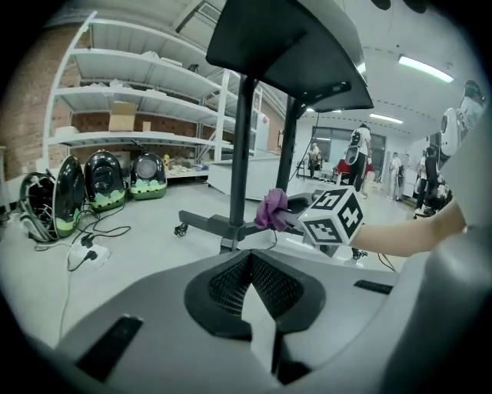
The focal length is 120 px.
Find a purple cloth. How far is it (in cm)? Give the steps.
Location: (274, 203)
Edges: (257, 210), (286, 210)
Apparent size = 286 - 257 = 29 px
Physical size: about 7.2 cm
Distance from the camera = focal length * physical size / apparent size = 120 * 7.2 / 29 = 29.8 cm
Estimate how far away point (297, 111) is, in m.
0.367
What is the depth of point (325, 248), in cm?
22.1
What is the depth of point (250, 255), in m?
0.100
